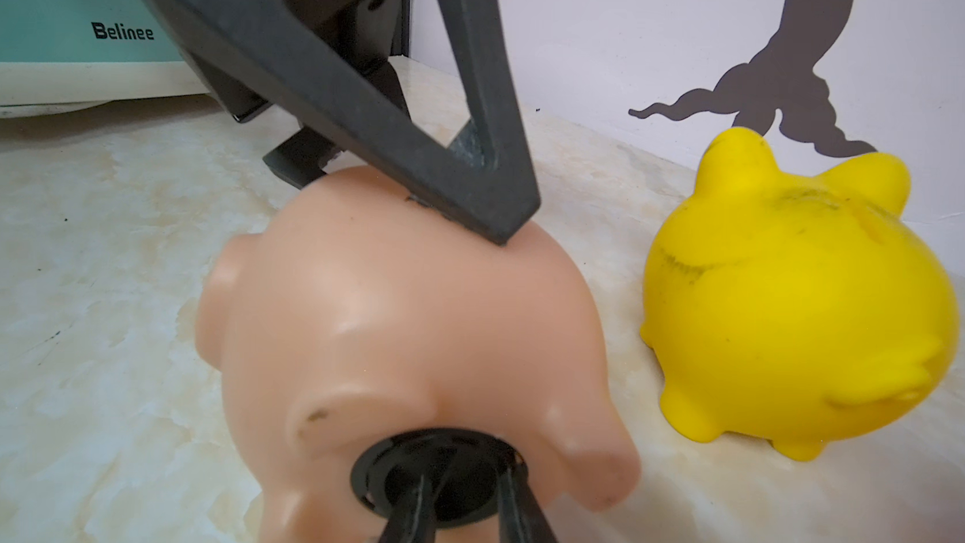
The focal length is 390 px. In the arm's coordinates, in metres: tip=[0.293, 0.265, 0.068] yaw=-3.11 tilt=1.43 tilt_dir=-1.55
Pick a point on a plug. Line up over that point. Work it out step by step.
Plug: pixel (369, 472)
Spot straight below the gripper: (467, 500)
Error right in the image ≈ -0.023 m
Error up in the image ≈ -0.002 m
Image right, in the arm's axes = (cos(yaw), sin(yaw)) = (cos(-3.11), sin(-3.11)) = (-1.000, -0.032)
Image up, in the arm's axes = (-sin(yaw), cos(yaw)) = (0.032, -1.000)
Move = error right * image right + error up * image up = -0.023 * (-1.000, -0.032) + (-0.002) * (0.032, -1.000) = (0.023, 0.003) m
Goal = tip + move = (0.293, 0.265) + (0.023, 0.003) = (0.316, 0.268) m
Distance to move = sqrt(0.023^2 + 0.003^2) = 0.023 m
Already lined up (within 0.02 m)? 0.023 >= 0.02, so no
